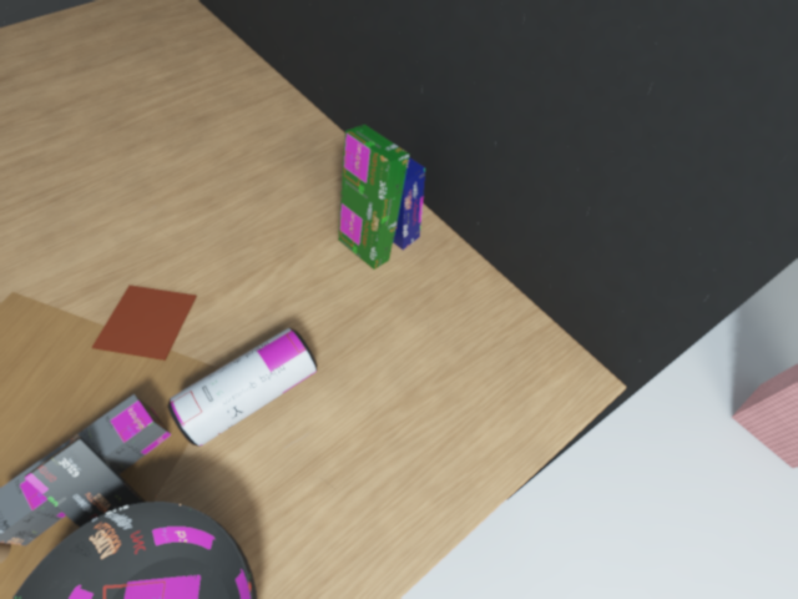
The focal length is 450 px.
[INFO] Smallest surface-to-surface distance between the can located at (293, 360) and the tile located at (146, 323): 7 centimeters
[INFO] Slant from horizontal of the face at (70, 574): 66 degrees
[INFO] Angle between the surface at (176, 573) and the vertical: 90 degrees
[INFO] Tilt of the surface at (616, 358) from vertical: 0 degrees
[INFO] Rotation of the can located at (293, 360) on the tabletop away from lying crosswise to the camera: 37 degrees
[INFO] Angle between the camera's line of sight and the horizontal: 57 degrees
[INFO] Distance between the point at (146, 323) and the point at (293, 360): 20 centimeters
